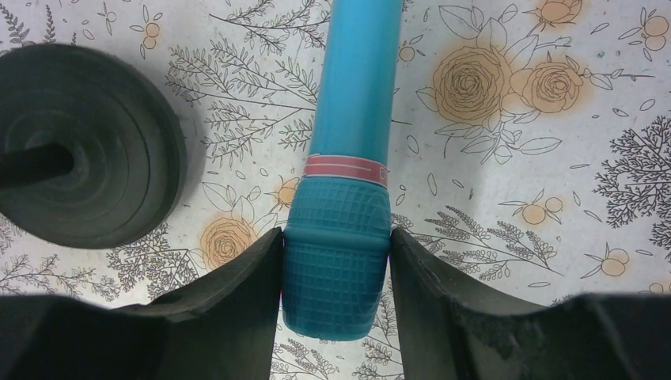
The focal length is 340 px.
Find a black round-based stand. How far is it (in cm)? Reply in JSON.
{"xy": [94, 150], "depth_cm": 18.4}
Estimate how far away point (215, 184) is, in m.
0.214
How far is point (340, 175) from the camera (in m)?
0.129
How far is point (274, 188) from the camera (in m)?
0.208
